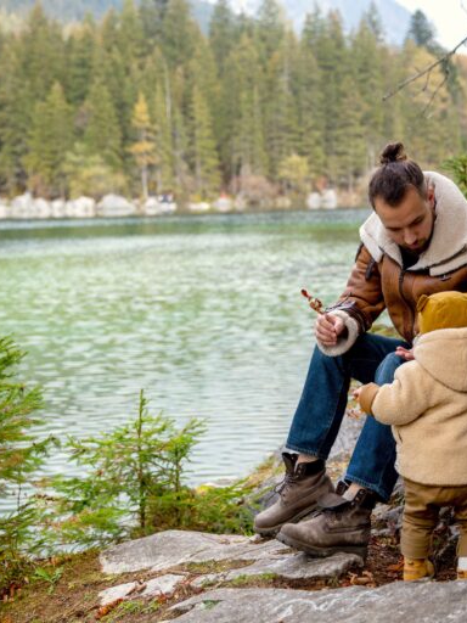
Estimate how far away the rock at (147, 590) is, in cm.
338.3
